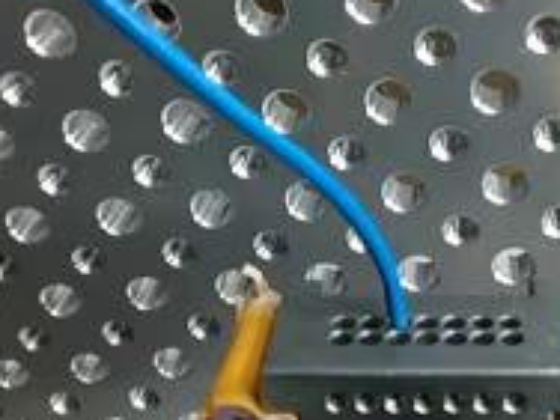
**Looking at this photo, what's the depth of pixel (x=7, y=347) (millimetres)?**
221

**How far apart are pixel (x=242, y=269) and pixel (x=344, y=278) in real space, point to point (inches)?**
0.9

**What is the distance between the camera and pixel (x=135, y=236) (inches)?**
7.7

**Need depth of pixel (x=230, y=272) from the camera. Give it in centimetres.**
19.9

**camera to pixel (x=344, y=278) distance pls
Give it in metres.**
0.192

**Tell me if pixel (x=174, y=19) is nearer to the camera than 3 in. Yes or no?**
No.

